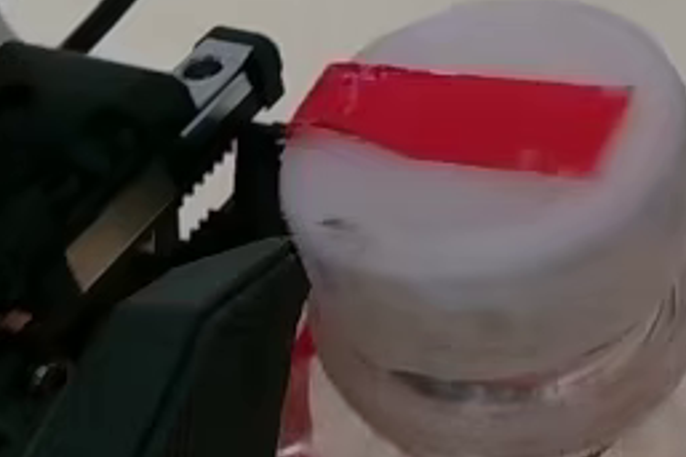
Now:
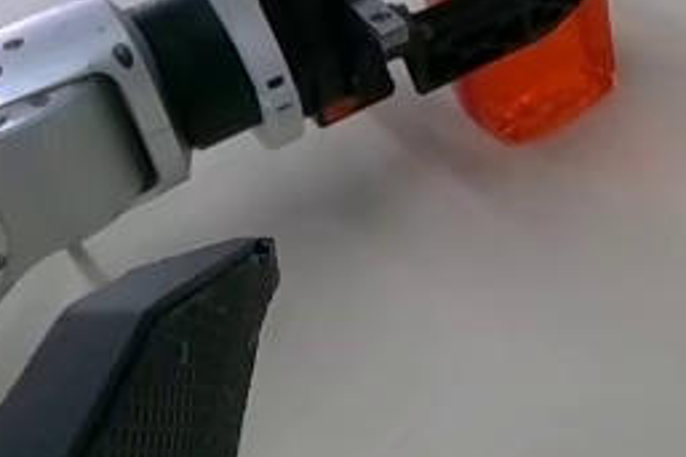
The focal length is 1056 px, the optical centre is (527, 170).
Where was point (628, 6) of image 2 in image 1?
hidden
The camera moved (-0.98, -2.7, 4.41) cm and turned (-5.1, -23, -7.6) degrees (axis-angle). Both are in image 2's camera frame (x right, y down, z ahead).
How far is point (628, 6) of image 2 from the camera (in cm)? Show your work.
In image 1: hidden, so can't triangulate
Depth ≈ 42.5 cm
